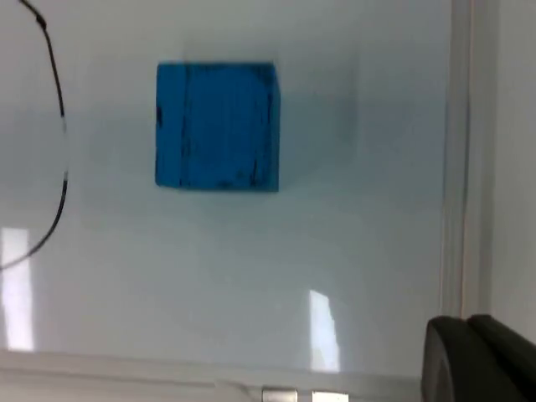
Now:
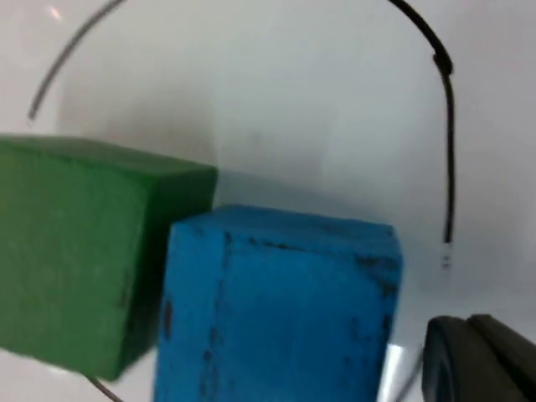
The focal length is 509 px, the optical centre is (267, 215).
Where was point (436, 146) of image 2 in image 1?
[49, 67]
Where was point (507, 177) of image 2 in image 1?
[86, 75]
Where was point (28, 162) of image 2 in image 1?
out of view
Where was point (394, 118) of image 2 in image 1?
[26, 57]
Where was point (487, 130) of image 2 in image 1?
[71, 53]
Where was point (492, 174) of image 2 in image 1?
[79, 76]
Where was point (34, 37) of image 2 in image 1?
out of view
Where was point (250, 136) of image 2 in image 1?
out of view
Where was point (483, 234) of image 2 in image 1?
[82, 108]
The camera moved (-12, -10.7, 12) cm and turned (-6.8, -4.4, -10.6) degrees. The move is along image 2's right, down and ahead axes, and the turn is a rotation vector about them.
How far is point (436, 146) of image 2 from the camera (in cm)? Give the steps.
In image 1: (49, 67)
Lens distortion: small
Corrected for the turn = (49, 67) rotated by (6.8, 4.4, 10.6) degrees = (121, -31)
Shift in x = 121 - 436 = -315 px
Pixels from centre = 121 - 267 = -146 px
Depth = (focal length * move right - pixels from centre * move ahead) / shift = (509 * (-12) - (-146) * 12) / (-315) = (-6108 - (-1752)) / (-315) = -4356 / (-315) = 13.8 cm
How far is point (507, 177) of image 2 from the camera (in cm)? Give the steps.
In image 1: (86, 75)
Lens distortion: small
Corrected for the turn = (86, 75) rotated by (6.8, 4.4, 10.6) degrees = (157, -17)
Shift in x = 157 - 507 = -350 px
Pixels from centre = 157 - 267 = -110 px
Depth = (focal length * move right - pixels from centre * move ahead) / shift = (509 * (-12) - (-110) * 12) / (-350) = (-6108 - (-1320)) / (-350) = -4788 / (-350) = 13.7 cm
